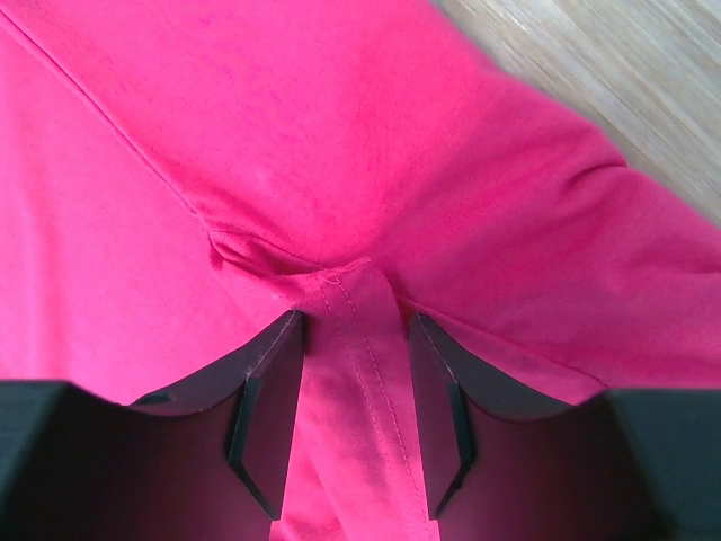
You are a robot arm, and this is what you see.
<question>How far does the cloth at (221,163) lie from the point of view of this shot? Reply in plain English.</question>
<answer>The cloth at (221,163) sits about 16.7 cm away.</answer>
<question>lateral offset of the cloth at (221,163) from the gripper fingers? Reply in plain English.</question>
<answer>5.1 cm left, roughly.</answer>
